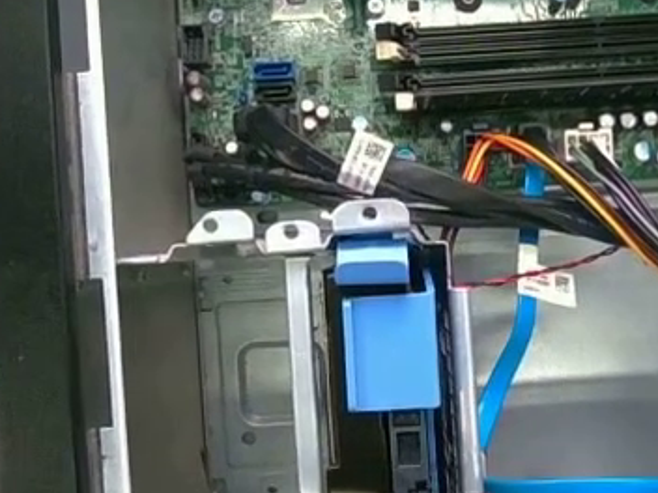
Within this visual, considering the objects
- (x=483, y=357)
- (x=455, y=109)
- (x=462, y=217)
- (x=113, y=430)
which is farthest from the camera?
(x=483, y=357)

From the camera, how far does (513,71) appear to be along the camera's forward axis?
29.5 centimetres

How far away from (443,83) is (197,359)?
155 mm

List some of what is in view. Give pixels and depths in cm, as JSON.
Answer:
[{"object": "disk", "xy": [414, 473], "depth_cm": 17.2}]

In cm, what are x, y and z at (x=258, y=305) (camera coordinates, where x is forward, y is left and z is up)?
(32.4, 3.0, -2.5)

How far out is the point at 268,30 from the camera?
311 millimetres

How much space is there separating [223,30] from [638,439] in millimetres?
250

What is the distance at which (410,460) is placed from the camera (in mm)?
172

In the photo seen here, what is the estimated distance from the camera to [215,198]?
0.313 meters

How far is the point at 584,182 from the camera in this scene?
251mm

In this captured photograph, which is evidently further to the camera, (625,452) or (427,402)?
(625,452)

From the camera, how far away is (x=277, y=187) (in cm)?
26.0

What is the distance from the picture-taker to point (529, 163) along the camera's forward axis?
0.886 feet

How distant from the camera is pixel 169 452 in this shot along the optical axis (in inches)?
10.29

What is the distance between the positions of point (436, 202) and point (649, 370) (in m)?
0.144

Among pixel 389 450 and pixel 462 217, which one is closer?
pixel 389 450

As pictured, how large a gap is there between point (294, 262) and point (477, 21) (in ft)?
0.589

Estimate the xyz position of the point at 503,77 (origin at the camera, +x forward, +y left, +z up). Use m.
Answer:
(0.295, -0.071, 0.068)
